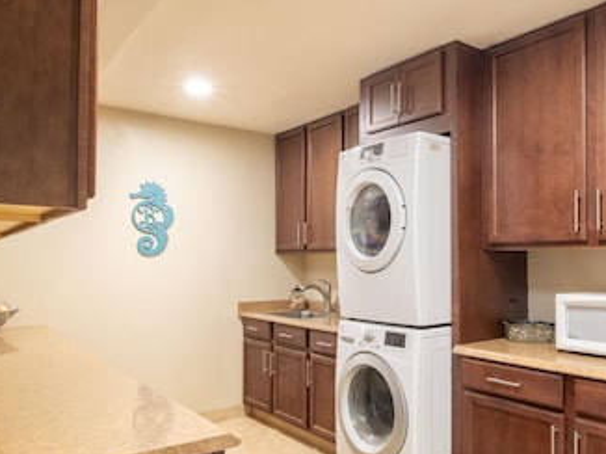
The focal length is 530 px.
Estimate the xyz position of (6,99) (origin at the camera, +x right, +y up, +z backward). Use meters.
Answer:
(-0.57, 0.25, -1.20)

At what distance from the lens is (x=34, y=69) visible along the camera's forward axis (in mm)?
1225

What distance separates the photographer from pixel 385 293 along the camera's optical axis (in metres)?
2.60

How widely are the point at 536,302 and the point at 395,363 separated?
2.97 ft

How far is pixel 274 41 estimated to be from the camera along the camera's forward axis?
2785 mm

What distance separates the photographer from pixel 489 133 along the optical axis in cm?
255

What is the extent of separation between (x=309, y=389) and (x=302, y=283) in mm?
1380

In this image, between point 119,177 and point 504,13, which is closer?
point 504,13

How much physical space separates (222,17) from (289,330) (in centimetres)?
216

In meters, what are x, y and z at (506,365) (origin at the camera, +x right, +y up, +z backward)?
(0.91, -0.62, -2.18)

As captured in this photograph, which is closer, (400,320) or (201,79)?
(400,320)

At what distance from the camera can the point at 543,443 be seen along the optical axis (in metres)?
2.01

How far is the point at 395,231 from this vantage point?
251 centimetres

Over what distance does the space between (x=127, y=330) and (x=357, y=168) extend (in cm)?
227

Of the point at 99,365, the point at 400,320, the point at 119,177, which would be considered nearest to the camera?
the point at 99,365

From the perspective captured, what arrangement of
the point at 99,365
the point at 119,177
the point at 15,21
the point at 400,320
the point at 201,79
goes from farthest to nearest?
the point at 119,177, the point at 201,79, the point at 400,320, the point at 99,365, the point at 15,21

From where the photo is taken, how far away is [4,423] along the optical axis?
4.57 feet

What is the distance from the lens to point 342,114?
3.93m

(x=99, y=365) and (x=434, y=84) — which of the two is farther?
(x=434, y=84)

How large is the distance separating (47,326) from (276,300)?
5.50 feet

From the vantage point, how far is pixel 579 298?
2.06 metres

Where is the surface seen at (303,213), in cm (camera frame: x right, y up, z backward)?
(4, 10, -429)

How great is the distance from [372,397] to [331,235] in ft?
4.77
